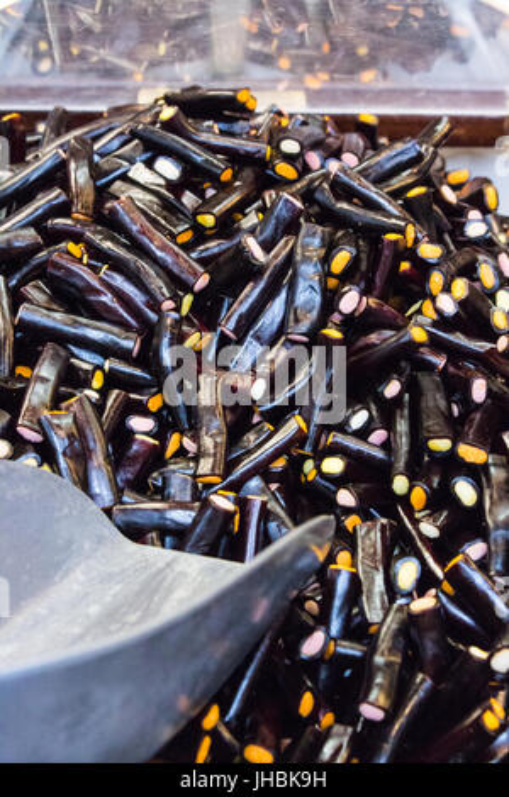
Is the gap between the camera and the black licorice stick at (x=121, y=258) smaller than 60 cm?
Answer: yes
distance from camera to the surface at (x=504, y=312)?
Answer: 41 cm
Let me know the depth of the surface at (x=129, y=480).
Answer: 38 cm
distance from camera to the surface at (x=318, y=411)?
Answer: 38 cm
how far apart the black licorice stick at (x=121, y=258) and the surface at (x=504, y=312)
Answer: 14 cm
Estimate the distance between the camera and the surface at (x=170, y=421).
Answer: 40 cm
